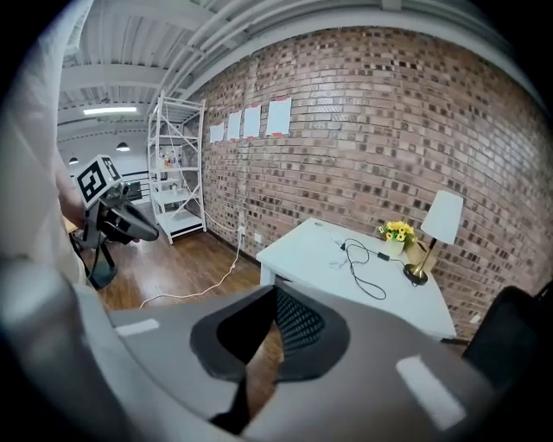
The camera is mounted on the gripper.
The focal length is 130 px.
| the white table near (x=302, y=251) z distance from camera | 542mm |
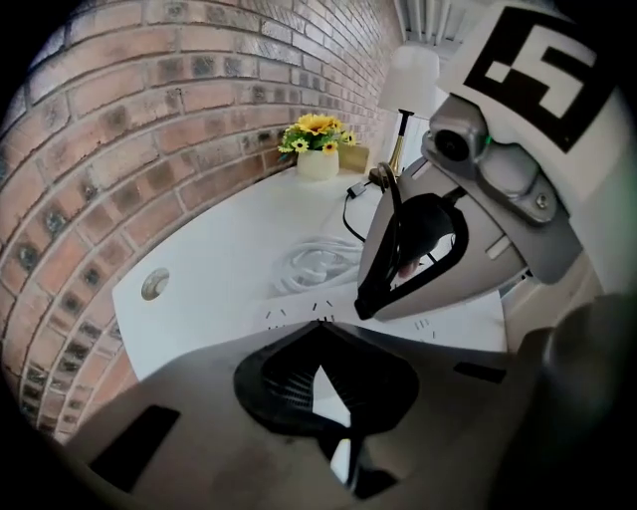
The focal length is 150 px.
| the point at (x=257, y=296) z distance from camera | 164mm |
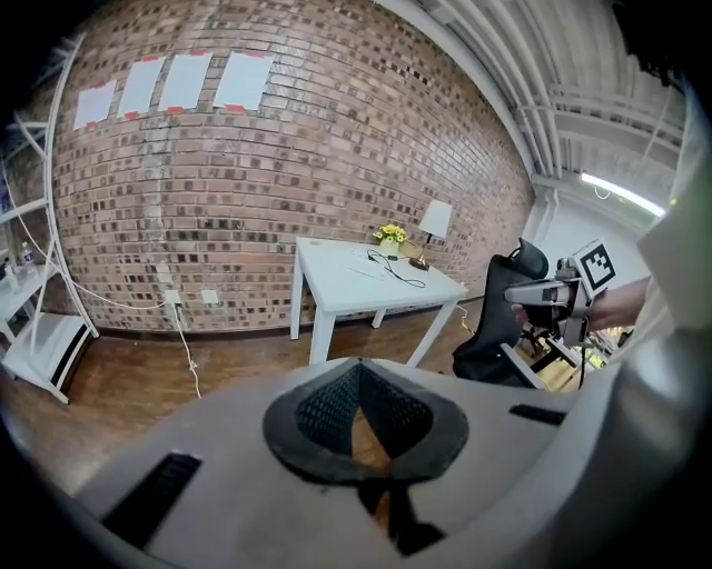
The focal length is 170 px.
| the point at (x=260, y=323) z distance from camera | 1052mm |
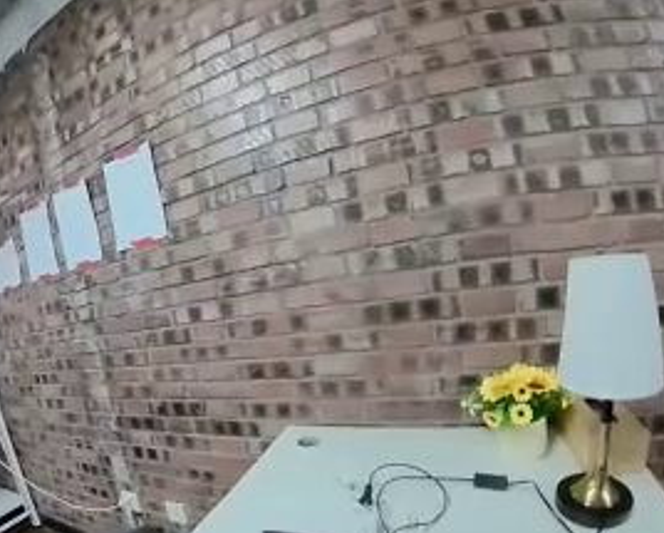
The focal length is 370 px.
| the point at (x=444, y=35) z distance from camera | 852mm |
